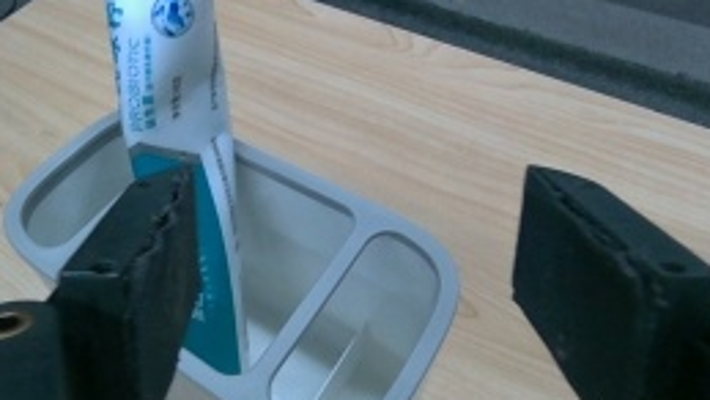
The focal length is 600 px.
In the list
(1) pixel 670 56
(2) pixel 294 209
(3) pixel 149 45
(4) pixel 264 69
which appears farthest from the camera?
(1) pixel 670 56

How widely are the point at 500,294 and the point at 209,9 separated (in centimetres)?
20.8

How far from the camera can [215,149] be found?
0.204 metres

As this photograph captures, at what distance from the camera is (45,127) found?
0.378 meters

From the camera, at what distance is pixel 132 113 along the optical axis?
0.584 ft

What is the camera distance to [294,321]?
0.573 feet

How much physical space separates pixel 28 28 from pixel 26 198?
0.308 m

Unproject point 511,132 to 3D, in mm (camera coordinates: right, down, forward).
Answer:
(96, -42, 378)

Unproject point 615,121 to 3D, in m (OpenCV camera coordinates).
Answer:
(0.162, -0.050, 0.384)

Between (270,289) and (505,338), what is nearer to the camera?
(270,289)

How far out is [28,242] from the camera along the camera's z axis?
0.192m

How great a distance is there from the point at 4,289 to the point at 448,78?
0.985ft

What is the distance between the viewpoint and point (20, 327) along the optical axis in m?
0.062

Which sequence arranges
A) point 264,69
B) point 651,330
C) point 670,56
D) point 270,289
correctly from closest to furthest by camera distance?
point 651,330 → point 270,289 → point 264,69 → point 670,56

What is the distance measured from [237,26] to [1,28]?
7.41 inches

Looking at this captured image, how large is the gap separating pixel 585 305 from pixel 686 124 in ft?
1.157

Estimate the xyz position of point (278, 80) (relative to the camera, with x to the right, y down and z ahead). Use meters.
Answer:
(-0.054, -0.083, 0.408)

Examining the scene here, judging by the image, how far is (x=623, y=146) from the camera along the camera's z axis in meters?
0.371

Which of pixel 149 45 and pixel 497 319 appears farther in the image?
pixel 497 319

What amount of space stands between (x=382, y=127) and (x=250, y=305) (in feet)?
0.504

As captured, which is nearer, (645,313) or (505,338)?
(645,313)

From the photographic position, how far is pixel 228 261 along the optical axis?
0.218m

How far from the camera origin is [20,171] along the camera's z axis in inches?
14.00
